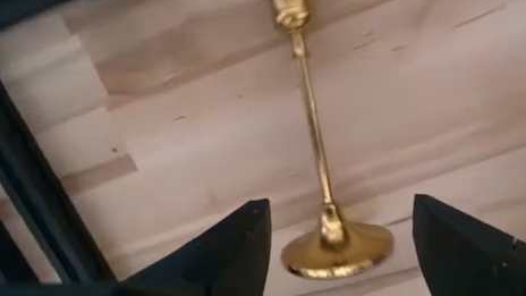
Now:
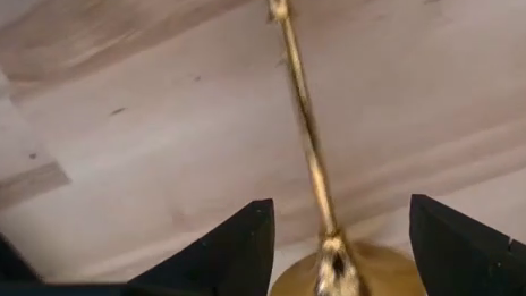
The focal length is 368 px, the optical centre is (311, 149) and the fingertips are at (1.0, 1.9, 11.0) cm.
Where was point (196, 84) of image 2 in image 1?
[239, 100]
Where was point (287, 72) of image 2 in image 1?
[302, 93]
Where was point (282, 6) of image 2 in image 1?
[301, 50]
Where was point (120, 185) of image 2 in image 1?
[174, 174]
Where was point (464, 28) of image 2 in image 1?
[418, 67]
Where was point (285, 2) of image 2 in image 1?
[303, 48]
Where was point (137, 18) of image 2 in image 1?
[204, 55]
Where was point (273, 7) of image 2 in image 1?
[296, 50]
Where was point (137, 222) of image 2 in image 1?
[181, 204]
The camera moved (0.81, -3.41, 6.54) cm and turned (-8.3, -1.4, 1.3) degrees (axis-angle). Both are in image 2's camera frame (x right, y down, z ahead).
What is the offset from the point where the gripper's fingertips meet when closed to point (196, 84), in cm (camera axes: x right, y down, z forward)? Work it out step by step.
In image 1: (239, 100)
Lens distortion: small
Without the rotation = (239, 100) rotated by (8.3, 1.4, -1.3) degrees = (245, 46)
Parallax in x = 245 - 196 = 49 px
Pixels from centre = 245 - 311 = -66 px
Depth = (focal length * move right - pixels from centre * move ahead) / parallax = (368 * 0.81 - (-66) * 6.54) / 49 = (298.08 - (-431.64)) / 49 = 729.72 / 49 = 14.9 cm
Right of the camera = (x - centre x) * depth / focal length = (196 - 311) * 14.9 / 368 = -4.7 cm
Down from the camera = (y - centre y) * depth / focal length = (84 - 149) * 14.9 / 368 = -2.6 cm
Offset = (right, down, depth) - fingertips = (-4.7, -2.6, 14.9) - (1.0, 1.9, 11.0) = (-5.7, -4.5, 3.9) cm
Between the fingers? no
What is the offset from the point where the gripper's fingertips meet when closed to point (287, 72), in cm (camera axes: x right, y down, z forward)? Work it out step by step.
In image 1: (302, 93)
Lens distortion: small
Without the rotation = (302, 93) rotated by (8.3, 1.4, -1.3) degrees = (309, 37)
Parallax in y = 37 - 72 = -35 px
Pixels from centre = 37 - 149 = -112 px
Depth = (focal length * move down - pixels from centre * move ahead) / parallax = (368 * (-3.41) - (-112) * 6.54) / (-35) = (-1254.88 - (-732.48)) / (-35) = -522.4 / (-35) = 14.9 cm
Right of the camera = (x - centre x) * depth / focal length = (287 - 311) * 14.9 / 368 = -1.0 cm
Down from the camera = (y - centre y) * depth / focal length = (72 - 149) * 14.9 / 368 = -3.1 cm
Offset = (right, down, depth) - fingertips = (-1.0, -3.1, 14.9) - (1.0, 1.9, 11.0) = (-2.0, -5.0, 3.9) cm
Between the fingers? no
